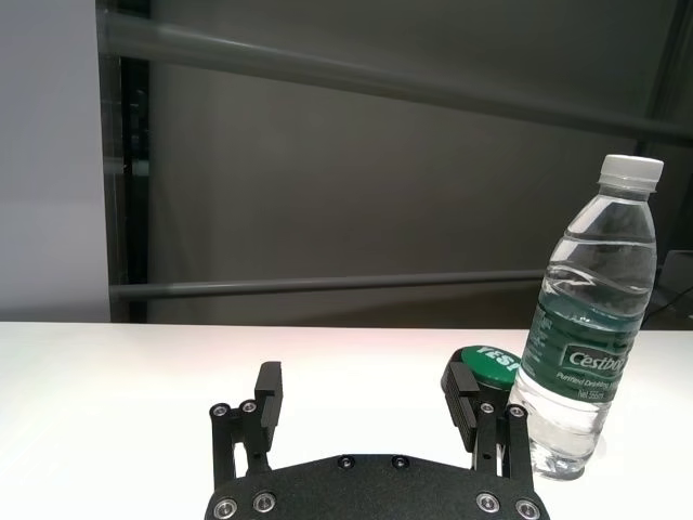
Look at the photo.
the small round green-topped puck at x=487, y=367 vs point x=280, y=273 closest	The small round green-topped puck at x=487, y=367.
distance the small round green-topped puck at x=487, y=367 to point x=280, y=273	57.8 centimetres.
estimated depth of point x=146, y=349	38.5 centimetres.
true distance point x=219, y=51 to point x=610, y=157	46.1 centimetres.
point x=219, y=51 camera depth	52.6 centimetres.
